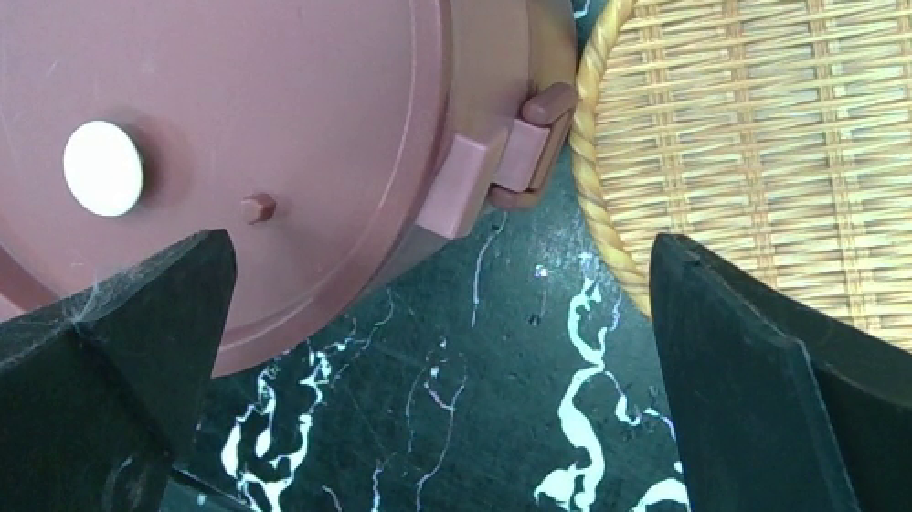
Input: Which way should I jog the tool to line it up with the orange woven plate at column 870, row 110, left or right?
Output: right
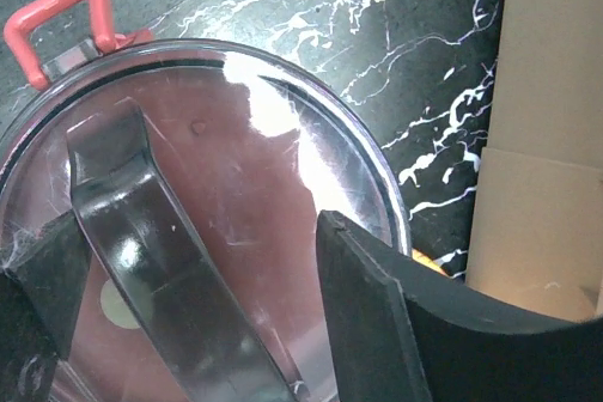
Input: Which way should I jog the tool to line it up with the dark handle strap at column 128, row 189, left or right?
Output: left
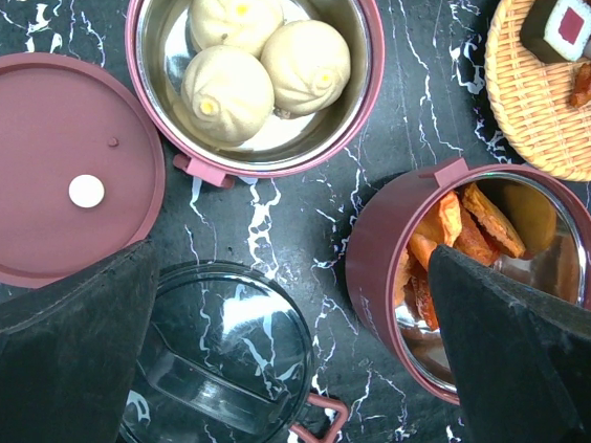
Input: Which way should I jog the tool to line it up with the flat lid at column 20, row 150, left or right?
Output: left
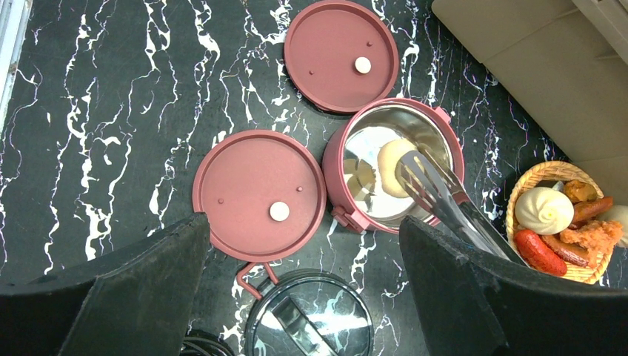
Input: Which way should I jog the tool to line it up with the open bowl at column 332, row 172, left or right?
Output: right
